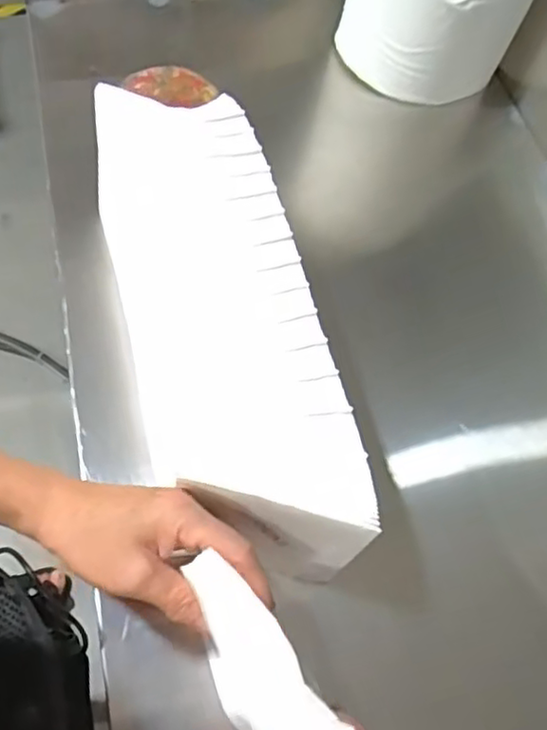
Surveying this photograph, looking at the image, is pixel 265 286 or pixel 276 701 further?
pixel 265 286

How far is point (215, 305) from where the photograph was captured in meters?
0.57

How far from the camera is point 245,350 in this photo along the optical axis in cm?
58.9

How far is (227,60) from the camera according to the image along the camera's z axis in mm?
839

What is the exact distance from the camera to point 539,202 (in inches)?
27.71

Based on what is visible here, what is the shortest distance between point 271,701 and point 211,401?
0.32 metres

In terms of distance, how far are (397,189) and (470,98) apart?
119 mm

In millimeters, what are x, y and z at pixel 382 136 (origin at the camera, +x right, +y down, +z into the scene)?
(115, -251, 740)

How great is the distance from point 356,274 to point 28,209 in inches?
42.08

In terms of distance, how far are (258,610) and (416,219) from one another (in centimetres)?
61.1

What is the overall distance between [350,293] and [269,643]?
601 millimetres

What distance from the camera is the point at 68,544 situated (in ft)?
1.10

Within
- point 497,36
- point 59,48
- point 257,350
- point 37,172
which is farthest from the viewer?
point 37,172

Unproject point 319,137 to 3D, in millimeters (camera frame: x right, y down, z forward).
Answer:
(48, -258, 755)

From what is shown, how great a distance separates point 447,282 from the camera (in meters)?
0.78

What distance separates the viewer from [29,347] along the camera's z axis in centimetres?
150.1

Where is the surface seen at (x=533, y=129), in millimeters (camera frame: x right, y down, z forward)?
(268, -246, 725)

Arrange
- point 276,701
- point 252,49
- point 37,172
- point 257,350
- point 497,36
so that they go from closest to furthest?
point 276,701 < point 257,350 < point 497,36 < point 252,49 < point 37,172

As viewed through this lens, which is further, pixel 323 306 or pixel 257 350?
pixel 323 306

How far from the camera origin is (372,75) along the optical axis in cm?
70.0

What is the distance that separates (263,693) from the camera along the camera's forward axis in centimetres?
31.4

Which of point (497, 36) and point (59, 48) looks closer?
point (497, 36)

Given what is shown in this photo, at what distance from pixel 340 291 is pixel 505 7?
352mm
